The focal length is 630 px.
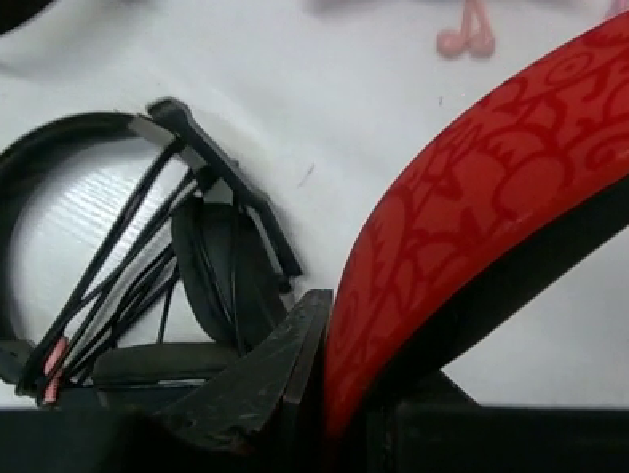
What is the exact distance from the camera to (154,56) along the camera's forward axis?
15.52 inches

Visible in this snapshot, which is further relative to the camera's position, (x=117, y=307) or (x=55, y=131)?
(x=117, y=307)

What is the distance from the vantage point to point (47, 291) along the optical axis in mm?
377

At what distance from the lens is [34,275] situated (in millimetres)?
378

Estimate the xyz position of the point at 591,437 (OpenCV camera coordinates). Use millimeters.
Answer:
(15, 11, 32)

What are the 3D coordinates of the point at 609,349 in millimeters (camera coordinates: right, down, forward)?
(183, 70, 373)

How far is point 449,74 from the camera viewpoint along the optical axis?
0.393m

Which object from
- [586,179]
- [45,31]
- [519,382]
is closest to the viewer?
[586,179]

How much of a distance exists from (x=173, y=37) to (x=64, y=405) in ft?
0.728

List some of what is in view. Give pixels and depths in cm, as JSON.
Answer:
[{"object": "red patterned headband", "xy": [551, 157], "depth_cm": 7.2}]

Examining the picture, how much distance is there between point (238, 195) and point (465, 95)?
0.166 metres

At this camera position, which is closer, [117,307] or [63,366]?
[63,366]

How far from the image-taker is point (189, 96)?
0.392m

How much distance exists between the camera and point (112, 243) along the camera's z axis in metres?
0.331

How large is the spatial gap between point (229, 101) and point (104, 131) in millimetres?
77

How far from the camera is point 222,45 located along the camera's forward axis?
395 mm

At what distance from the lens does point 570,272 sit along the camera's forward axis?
378 mm

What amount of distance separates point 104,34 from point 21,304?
0.168m
